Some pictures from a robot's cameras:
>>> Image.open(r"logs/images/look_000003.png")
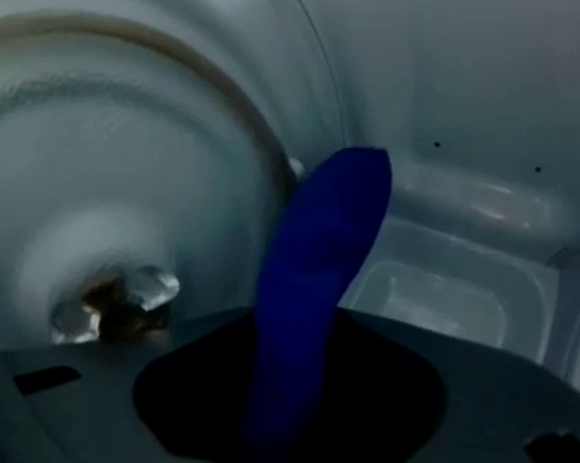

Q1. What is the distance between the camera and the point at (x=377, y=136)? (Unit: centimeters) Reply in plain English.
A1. Depth: 12.9 centimetres.

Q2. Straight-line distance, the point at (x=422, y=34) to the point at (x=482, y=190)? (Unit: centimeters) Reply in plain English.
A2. Close to 10.7 centimetres.

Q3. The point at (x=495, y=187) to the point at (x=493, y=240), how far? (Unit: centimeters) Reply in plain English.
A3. Close to 3.9 centimetres.

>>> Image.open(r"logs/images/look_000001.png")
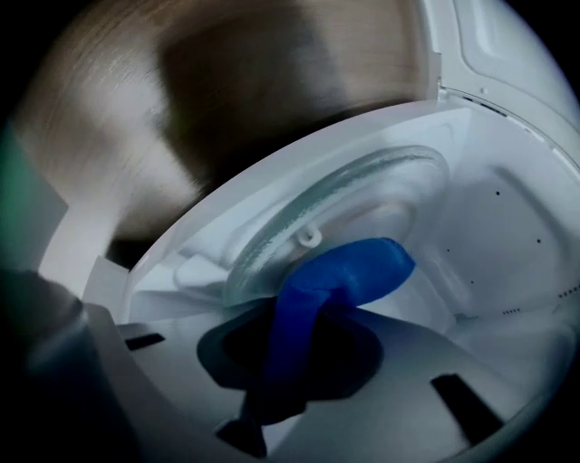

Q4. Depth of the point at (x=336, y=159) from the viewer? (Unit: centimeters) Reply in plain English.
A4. 4.9 centimetres or so.

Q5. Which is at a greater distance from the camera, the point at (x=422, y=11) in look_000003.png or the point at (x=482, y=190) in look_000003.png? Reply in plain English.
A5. The point at (x=482, y=190) in look_000003.png is the farther one.

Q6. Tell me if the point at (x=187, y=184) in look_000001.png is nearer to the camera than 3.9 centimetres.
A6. no

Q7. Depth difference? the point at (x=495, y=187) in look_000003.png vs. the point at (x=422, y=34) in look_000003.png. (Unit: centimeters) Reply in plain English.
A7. Around 4.9 centimetres deeper.

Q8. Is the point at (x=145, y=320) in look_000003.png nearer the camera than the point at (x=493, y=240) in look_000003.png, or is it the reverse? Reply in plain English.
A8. The point at (x=145, y=320) in look_000003.png is in front.

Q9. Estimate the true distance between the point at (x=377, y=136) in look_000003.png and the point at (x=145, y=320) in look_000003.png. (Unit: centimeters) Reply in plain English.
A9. ~15.8 centimetres

